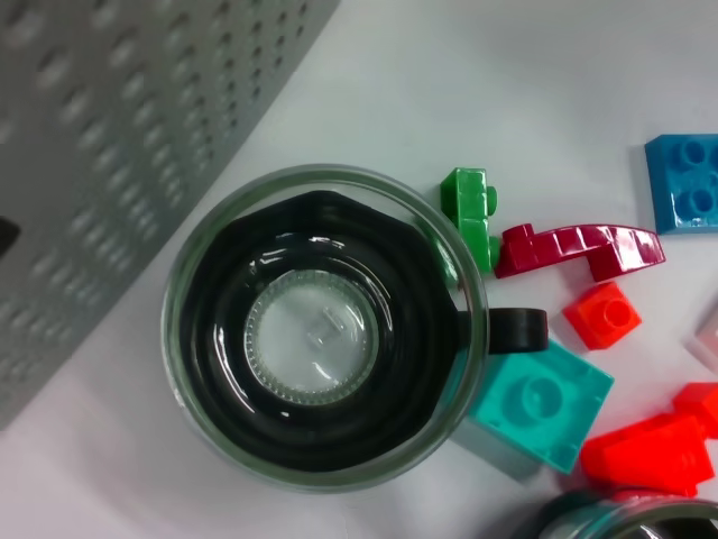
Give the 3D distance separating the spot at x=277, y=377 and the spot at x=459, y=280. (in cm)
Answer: 6.2 cm
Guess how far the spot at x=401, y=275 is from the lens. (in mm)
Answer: 187 mm
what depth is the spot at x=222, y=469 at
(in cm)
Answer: 19.2 cm
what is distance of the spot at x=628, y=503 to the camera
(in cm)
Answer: 17.6 cm
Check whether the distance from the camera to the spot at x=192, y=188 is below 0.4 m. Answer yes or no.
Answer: yes
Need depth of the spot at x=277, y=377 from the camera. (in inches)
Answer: 7.7 in
